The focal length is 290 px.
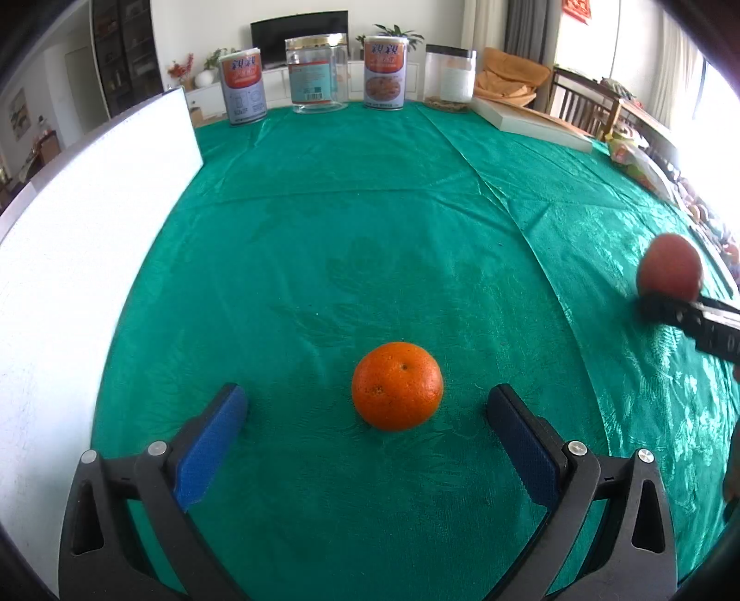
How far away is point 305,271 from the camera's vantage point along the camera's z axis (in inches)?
6.09

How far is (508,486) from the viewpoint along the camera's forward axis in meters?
0.088

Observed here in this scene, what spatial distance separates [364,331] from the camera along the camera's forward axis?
0.133 m

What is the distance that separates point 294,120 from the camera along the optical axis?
32.5cm

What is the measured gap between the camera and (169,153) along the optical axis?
18.4cm

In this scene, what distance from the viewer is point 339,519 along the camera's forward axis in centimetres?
8.4

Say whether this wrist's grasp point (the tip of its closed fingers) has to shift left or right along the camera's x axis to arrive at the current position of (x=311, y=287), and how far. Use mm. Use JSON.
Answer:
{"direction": "left", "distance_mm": 28}

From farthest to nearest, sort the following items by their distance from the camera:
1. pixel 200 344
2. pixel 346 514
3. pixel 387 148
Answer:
pixel 387 148 → pixel 200 344 → pixel 346 514

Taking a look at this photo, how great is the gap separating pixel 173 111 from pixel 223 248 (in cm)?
16.8

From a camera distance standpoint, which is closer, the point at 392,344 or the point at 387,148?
the point at 392,344

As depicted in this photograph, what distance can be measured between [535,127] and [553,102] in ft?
6.983

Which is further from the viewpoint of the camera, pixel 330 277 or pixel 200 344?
pixel 330 277

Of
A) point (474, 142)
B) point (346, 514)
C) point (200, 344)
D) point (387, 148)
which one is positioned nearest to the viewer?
point (346, 514)

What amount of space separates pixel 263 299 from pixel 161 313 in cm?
6.8

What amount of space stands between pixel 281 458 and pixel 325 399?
0.102ft

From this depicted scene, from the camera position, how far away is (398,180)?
8.42 inches

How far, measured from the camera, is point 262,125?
32.1 cm

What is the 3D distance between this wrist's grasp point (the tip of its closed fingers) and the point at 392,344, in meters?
0.034

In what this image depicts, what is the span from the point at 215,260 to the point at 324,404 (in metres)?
0.116

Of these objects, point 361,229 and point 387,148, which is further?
point 387,148

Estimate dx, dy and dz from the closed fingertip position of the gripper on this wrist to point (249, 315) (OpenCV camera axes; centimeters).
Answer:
(-5.9, -3.1, 0.7)

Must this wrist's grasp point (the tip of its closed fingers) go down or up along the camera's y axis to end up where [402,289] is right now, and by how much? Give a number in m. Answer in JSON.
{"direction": "up", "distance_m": 0.044}

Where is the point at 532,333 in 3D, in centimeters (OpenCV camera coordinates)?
(8.6, 1.4, 13.1)

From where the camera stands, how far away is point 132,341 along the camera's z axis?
125mm

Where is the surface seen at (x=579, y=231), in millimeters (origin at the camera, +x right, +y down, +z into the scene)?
(180, -63, 186)

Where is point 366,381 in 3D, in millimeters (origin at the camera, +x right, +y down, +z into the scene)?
(0, 25, 95)

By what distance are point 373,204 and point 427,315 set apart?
0.322ft
